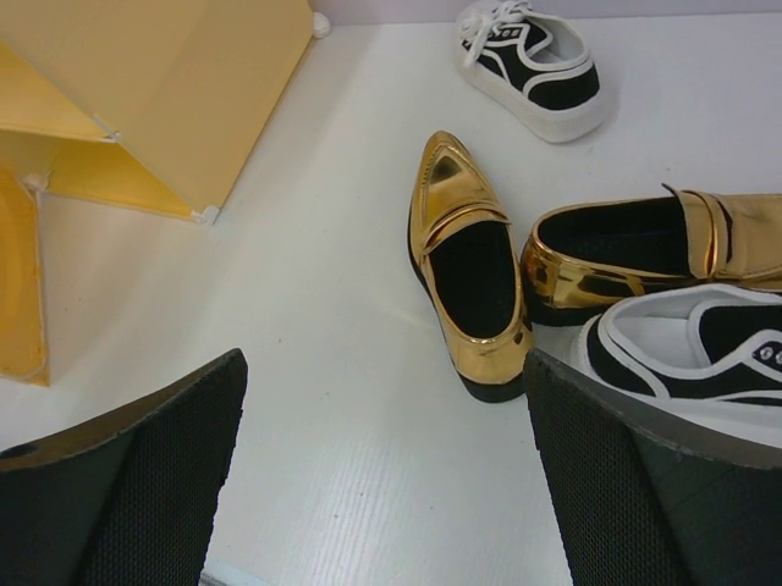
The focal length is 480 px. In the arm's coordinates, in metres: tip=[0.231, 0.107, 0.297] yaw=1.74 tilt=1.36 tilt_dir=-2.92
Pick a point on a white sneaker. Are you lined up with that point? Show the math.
White sneaker: at (703, 354)
Where the gripper would land, going straight down: (479, 475)
Offset right in the picture ≈ 0.177 m
Offset up in the picture ≈ 0.071 m
Picture right, in the arm's axes = (cos(yaw), sin(yaw)) = (cos(1.74), sin(1.74)) = (-0.168, 0.986)
Picture up, in the arm's axes = (-sin(yaw), cos(yaw)) = (-0.986, -0.168)
Move = offset right × picture right + offset up × picture up = 0.177 × (-0.168, 0.986) + 0.071 × (-0.986, -0.168) = (-0.100, 0.163) m
Goal = tip + move = (0.231, 0.107) + (-0.100, 0.163) = (0.131, 0.270) m
Distance to move = √((-0.100)² + 0.163²) = 0.191 m
Lined up (within 0.02 m)? 0.191 ≥ 0.02, so no
